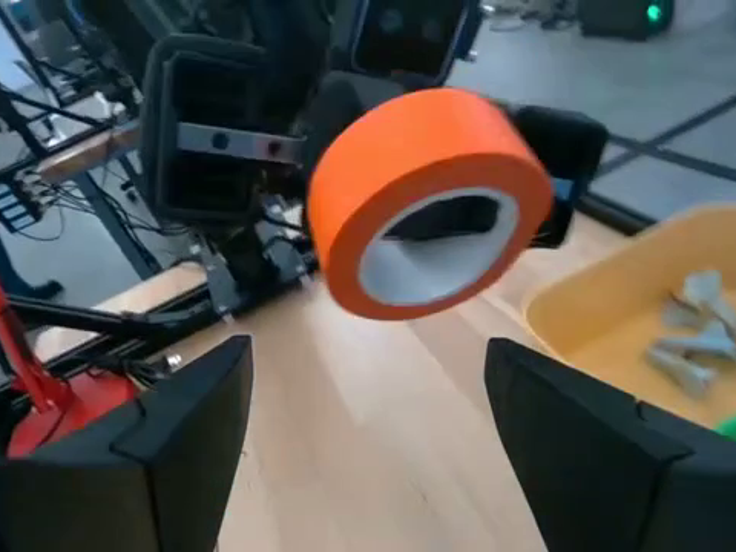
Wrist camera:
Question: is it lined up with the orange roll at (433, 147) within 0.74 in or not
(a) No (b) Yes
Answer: a

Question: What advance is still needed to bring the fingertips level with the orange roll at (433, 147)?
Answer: 18 mm

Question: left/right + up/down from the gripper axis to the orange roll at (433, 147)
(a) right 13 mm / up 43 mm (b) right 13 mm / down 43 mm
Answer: a

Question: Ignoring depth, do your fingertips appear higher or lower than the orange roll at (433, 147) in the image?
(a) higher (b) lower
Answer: b

